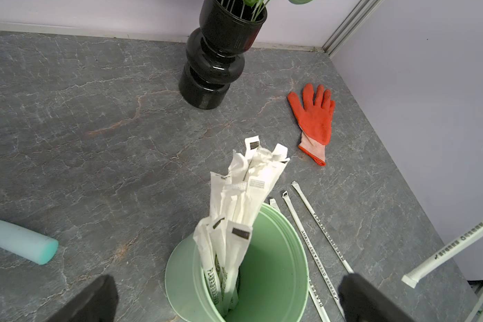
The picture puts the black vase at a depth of 321 mm.
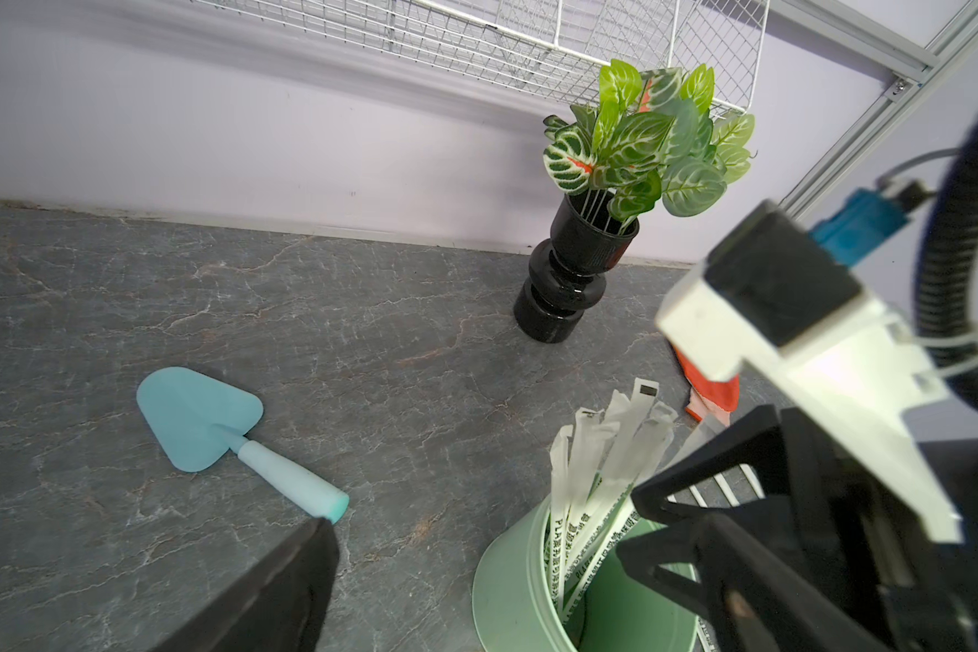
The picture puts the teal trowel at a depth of 327 mm.
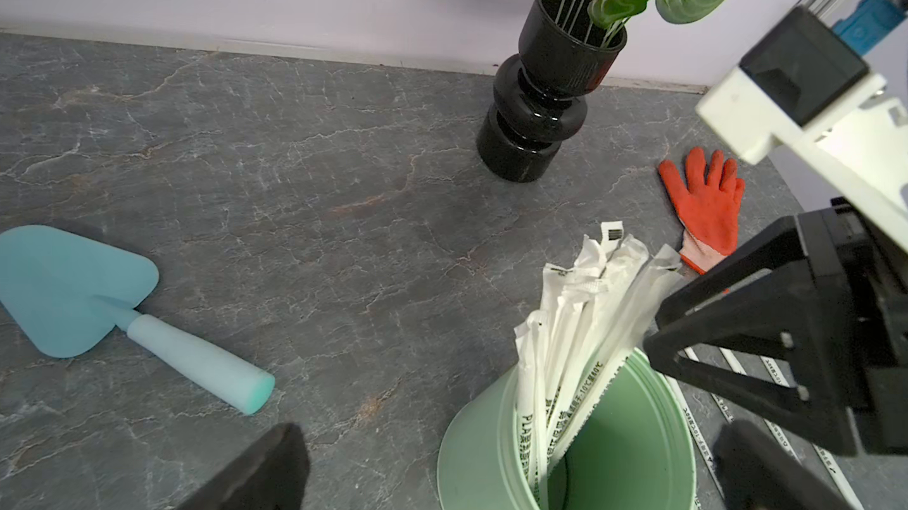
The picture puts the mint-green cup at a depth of 222 mm.
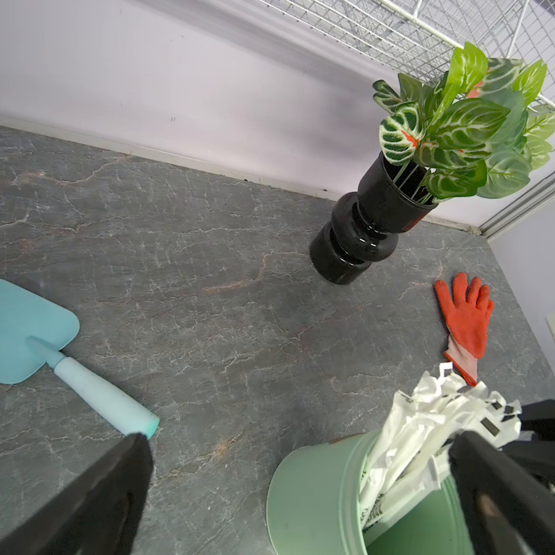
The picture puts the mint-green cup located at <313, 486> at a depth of 245 mm.
